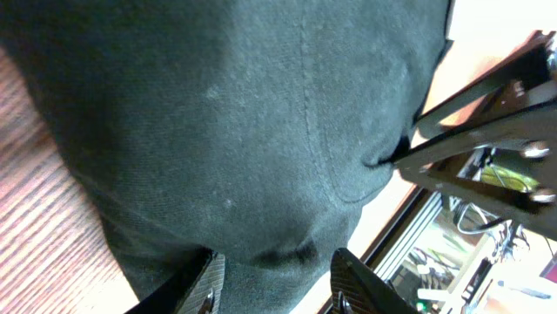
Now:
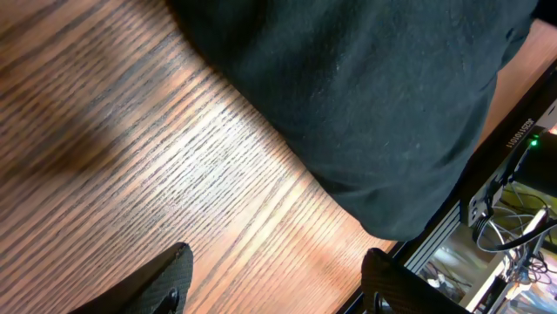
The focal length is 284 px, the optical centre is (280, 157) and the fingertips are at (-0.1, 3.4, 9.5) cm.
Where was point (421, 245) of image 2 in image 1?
[402, 235]
